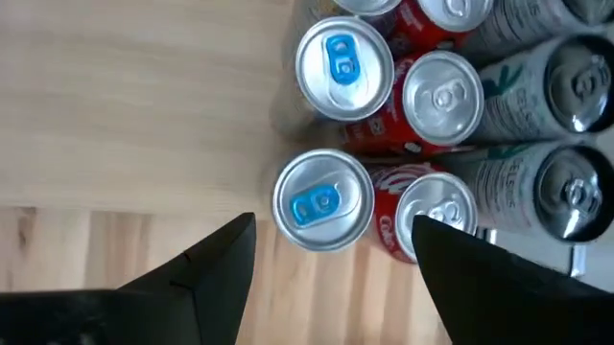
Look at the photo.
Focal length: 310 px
Input: Which lateral direction increases the gripper's distance from the red Coke can near [425, 121]?
Output: left
Input: Camera directions only: what left/right, up/down and forward/back move takes the red Coke can near [425, 121] to the blue pull-tab near [343, 62]?
Output: 49 millimetres left, then 25 millimetres up, then 24 millimetres back
